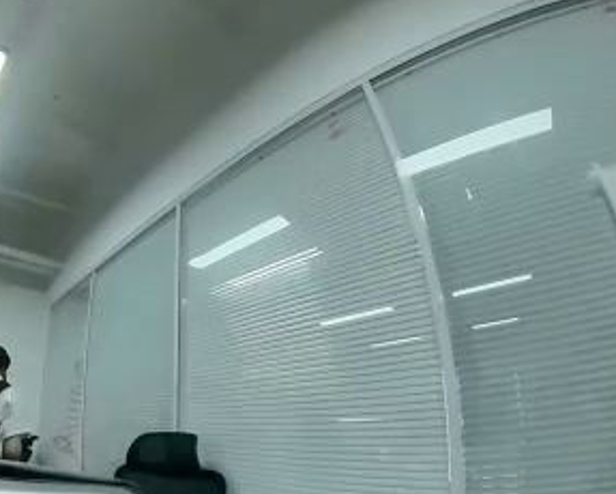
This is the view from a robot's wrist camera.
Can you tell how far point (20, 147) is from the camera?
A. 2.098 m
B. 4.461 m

A

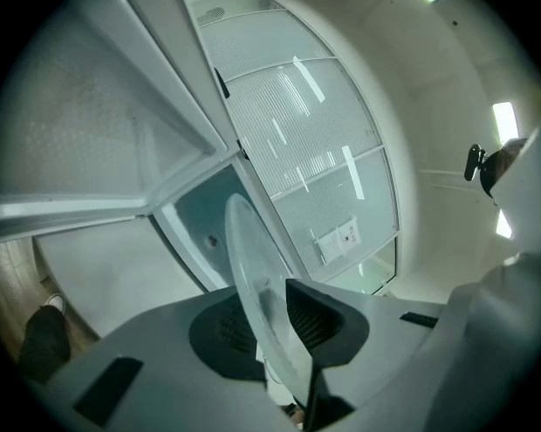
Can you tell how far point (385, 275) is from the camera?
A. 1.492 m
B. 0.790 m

A

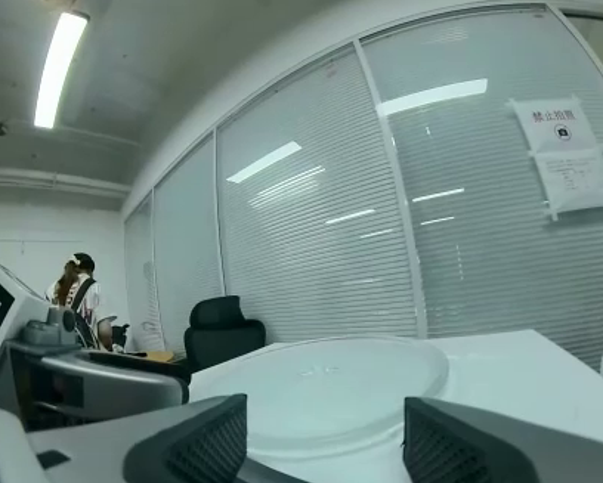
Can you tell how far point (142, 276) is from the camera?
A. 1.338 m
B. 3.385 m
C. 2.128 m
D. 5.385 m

C

